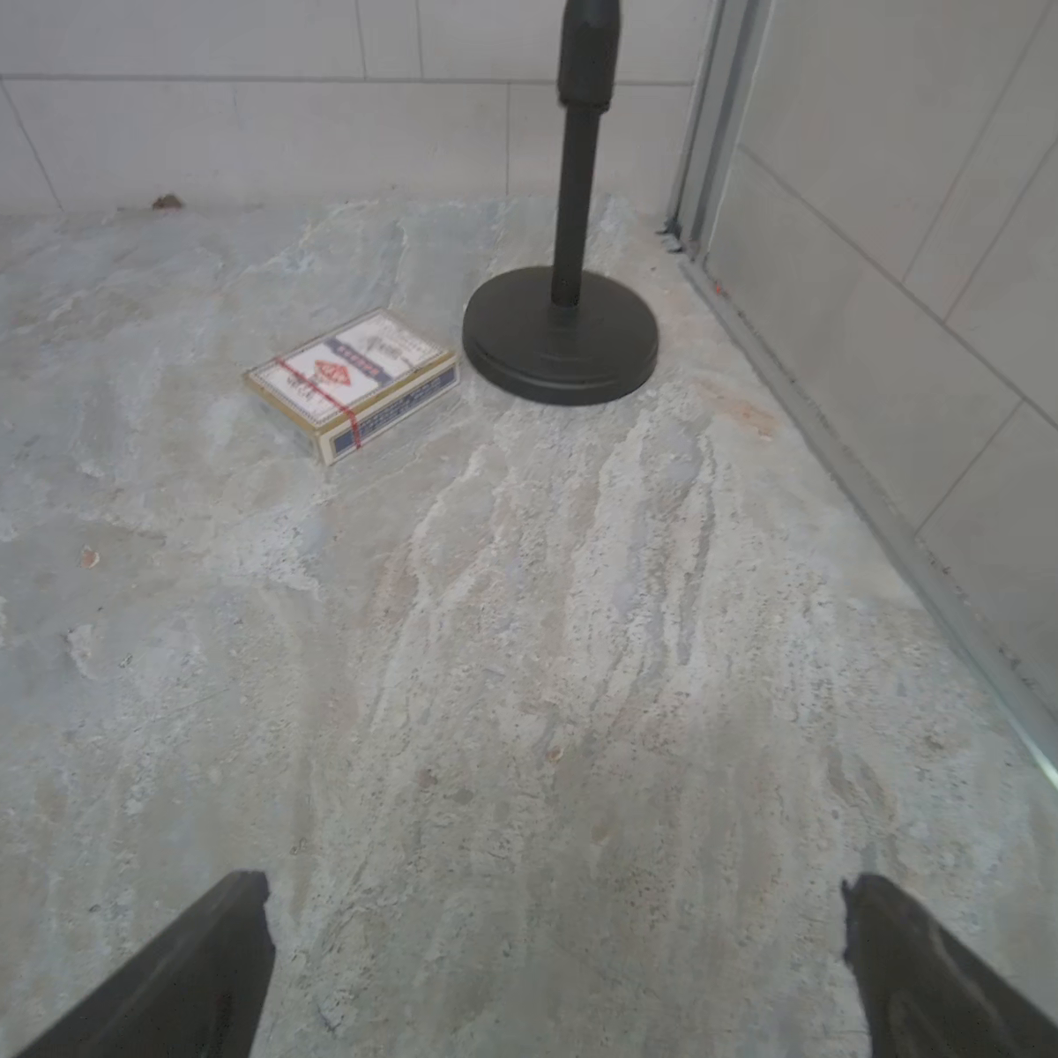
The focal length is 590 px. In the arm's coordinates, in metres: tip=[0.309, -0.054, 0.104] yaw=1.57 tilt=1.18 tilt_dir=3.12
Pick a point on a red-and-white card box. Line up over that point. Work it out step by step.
Red-and-white card box: at (352, 378)
Going straight down, the gripper lands at: (532, 990)
Gap right in the picture ≈ -0.099 m
Gap up in the picture ≈ 0.235 m
Picture right, in the arm's axes = (cos(yaw), sin(yaw)) = (cos(1.57), sin(1.57)) = (0.001, 1.000)
Picture up, in the arm's axes = (-sin(yaw), cos(yaw)) = (-1.000, 0.001)
Move = gap right * picture right + gap up * picture up = -0.099 * (0.001, 1.000) + 0.235 * (-1.000, 0.001) = (-0.235, -0.099) m
Target = tip + move = (0.309, -0.054) + (-0.235, -0.099) = (0.074, -0.153) m
Distance to move = sqrt((-0.235)^2 + (-0.099)^2) = 0.255 m
Lined up already (within 0.02 m)? 0.255 >= 0.02, so no
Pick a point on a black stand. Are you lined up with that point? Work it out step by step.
Black stand: at (559, 345)
Going straight down, the gripper lands at: (532, 990)
Gap right in the picture ≈ 0.007 m
Gap up in the picture ≈ 0.282 m
Picture right, in the arm's axes = (cos(yaw), sin(yaw)) = (cos(1.57), sin(1.57)) = (0.001, 1.000)
Picture up, in the arm's axes = (-sin(yaw), cos(yaw)) = (-1.000, 0.001)
Move = gap right * picture right + gap up * picture up = 0.007 * (0.001, 1.000) + 0.282 * (-1.000, 0.001) = (-0.282, 0.007) m
Target = tip + move = (0.309, -0.054) + (-0.282, 0.007) = (0.027, -0.047) m
Distance to move = sqrt((-0.282)^2 + 0.007^2) = 0.282 m
Lined up (within 0.02 m)? 0.282 >= 0.02, so no
